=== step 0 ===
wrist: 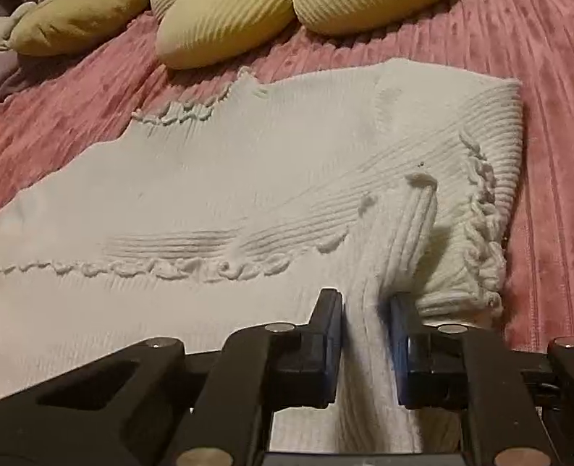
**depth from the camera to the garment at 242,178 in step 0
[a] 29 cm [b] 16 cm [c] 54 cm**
a

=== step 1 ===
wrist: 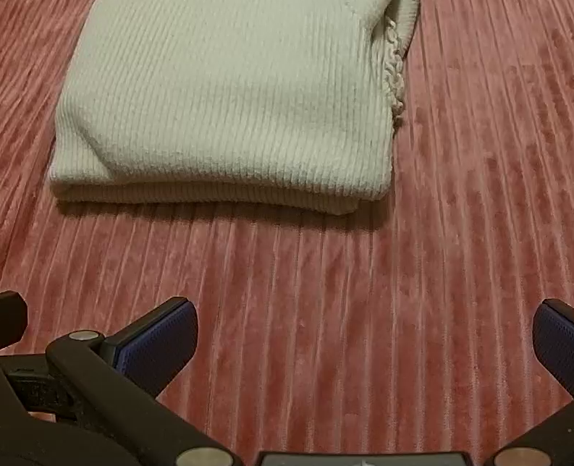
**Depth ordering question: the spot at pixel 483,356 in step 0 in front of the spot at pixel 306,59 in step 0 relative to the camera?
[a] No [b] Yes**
b

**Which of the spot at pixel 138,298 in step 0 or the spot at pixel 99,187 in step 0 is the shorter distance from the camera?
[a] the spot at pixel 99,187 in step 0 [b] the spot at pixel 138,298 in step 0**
b

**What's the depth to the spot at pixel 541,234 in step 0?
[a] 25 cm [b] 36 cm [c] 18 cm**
c

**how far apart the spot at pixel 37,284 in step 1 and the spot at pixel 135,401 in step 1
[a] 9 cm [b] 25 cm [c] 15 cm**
b

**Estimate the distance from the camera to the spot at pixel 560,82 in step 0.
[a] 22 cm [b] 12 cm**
a

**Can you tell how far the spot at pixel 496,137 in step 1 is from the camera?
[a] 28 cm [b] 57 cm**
a

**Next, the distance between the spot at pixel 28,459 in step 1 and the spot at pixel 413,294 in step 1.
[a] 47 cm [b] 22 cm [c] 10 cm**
b

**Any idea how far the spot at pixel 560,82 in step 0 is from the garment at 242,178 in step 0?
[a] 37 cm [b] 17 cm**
b

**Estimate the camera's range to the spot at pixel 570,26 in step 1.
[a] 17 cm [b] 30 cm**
b

